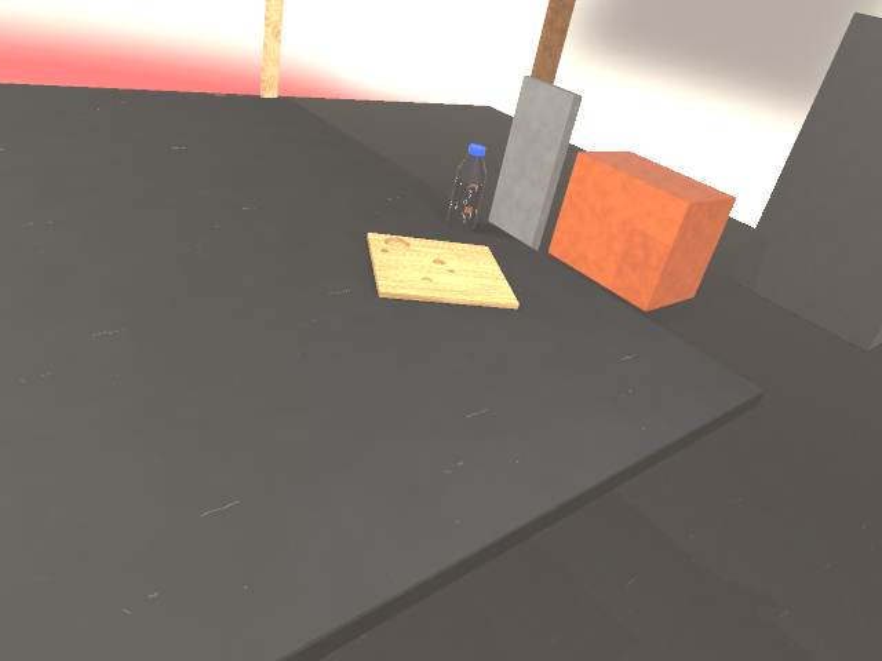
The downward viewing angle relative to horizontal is 30°.
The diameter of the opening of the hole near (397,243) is 4.5 centimetres.
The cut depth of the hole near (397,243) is 0.8 centimetres.
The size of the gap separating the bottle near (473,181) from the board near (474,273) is 8.7 centimetres.
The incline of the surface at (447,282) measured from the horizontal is 0°.
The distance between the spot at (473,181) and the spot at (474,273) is 22.4 centimetres.
